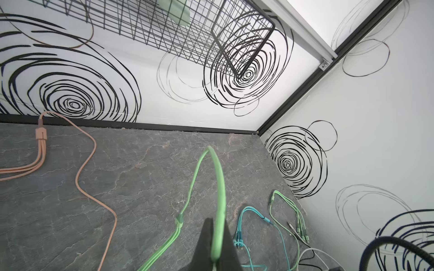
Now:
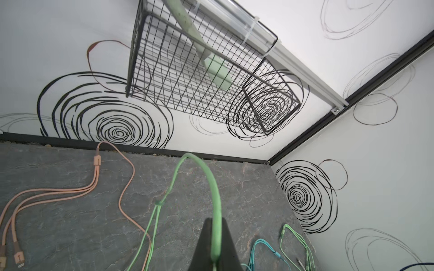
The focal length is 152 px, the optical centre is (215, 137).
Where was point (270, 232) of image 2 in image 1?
[259, 199]
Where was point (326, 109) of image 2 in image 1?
[313, 66]
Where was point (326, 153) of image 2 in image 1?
[316, 114]
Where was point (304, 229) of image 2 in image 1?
[295, 195]
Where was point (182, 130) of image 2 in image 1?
[152, 99]
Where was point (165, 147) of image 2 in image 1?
[136, 120]
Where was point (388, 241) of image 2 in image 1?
[377, 194]
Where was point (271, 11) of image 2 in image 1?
out of view
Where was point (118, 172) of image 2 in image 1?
[74, 147]
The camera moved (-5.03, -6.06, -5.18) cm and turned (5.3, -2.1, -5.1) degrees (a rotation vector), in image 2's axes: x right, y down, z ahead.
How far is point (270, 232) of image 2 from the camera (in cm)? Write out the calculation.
Match in image 1: (259, 199)
Lens distortion: small, but non-square pixels can throw off triangulation
Depth by eye ≈ 56.1 cm
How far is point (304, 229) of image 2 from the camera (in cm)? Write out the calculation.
Match in image 1: (295, 195)
Lens distortion: small, but non-square pixels can throw off triangulation
Depth by eye ≈ 71.4 cm
